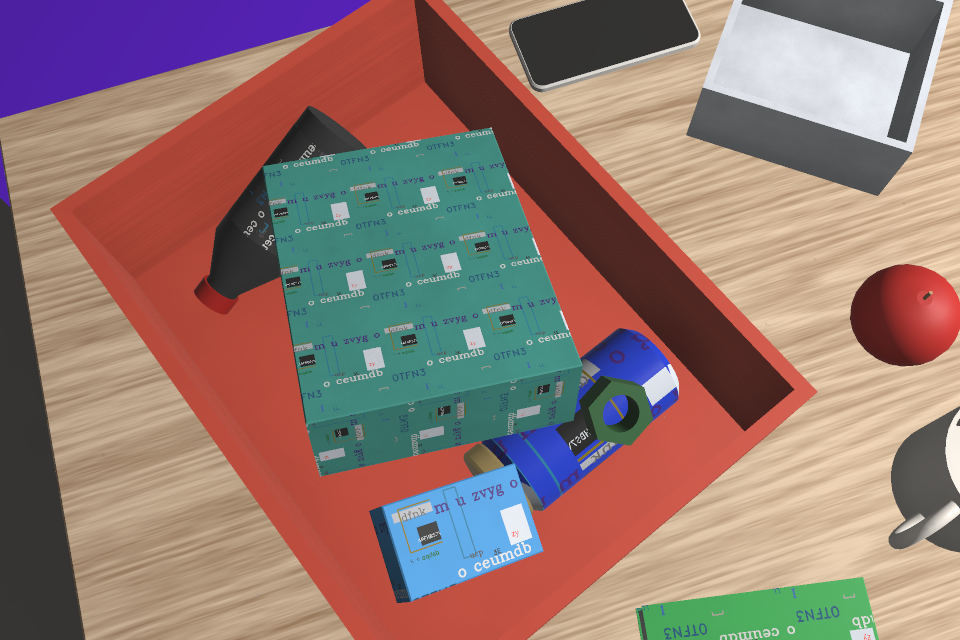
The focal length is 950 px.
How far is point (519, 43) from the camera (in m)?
0.79
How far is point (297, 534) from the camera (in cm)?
54.6
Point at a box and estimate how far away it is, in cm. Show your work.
Position in the image: (455, 533)
Edges: (383, 558), (529, 510)
Size in pixels = sqrt((529 - 383)^2 + (558 - 510)^2) = 154 px
Real size: about 9.3 cm
Depth = focal length * real size / size in pixels = 950 * 9.3 / 154 = 57.4 cm
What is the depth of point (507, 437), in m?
0.62
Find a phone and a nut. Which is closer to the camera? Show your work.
Phone: pixel (599, 38), depth: about 79.1 cm
Nut: pixel (631, 418), depth: about 61.3 cm
Compare the depths: 61.3 < 79.1
Answer: nut
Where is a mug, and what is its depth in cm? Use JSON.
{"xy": [929, 485], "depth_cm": 61.1}
